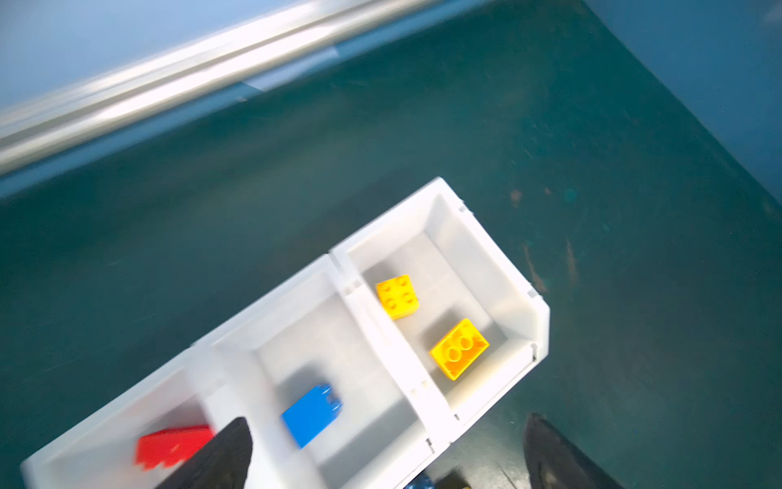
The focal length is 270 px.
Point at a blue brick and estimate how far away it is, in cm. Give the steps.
Pixel: (313, 415)
Edge pixels: (300, 399), (324, 428)
Span in the image = sqrt((324 - 300)^2 + (428 - 399)^2) = 38 px
Physical span ≈ 3.1 cm
Distance = focal length * physical span / span in the image = 270 * 3.1 / 38 = 22.0 cm
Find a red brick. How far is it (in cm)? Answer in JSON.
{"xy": [174, 446], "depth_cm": 22.9}
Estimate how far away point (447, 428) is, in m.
0.196
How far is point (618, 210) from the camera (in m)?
0.331
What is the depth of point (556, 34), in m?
0.410
